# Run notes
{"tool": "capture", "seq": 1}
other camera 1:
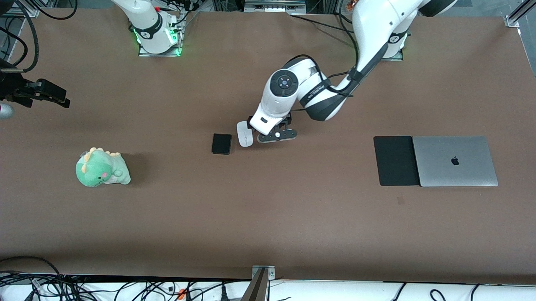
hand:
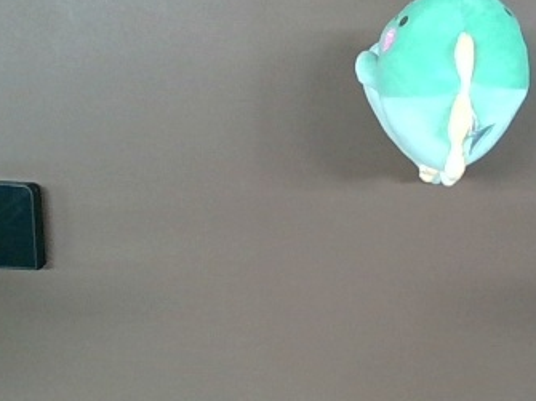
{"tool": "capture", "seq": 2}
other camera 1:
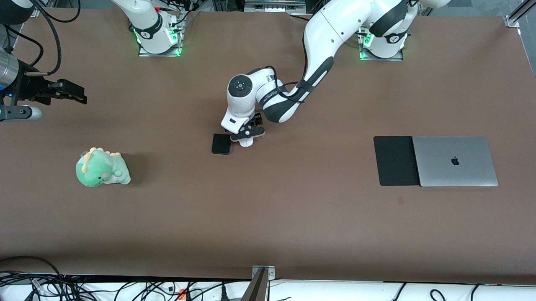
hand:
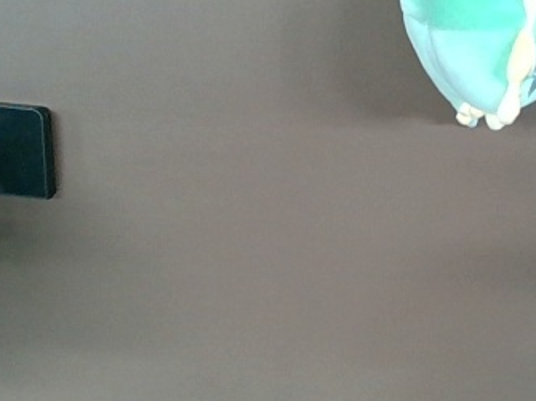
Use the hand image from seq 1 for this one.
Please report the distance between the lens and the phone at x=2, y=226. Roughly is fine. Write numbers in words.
Six hundred thirty millimetres.
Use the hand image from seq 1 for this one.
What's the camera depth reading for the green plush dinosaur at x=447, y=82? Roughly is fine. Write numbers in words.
Three hundred seventy-seven millimetres.
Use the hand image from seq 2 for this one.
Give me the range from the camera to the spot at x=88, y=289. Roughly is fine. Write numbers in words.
Six hundred thirty-nine millimetres.
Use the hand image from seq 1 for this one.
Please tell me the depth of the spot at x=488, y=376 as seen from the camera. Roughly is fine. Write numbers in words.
Five hundred ninety-three millimetres.
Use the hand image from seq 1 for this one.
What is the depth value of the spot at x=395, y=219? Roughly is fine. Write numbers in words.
Five hundred seventy-nine millimetres.
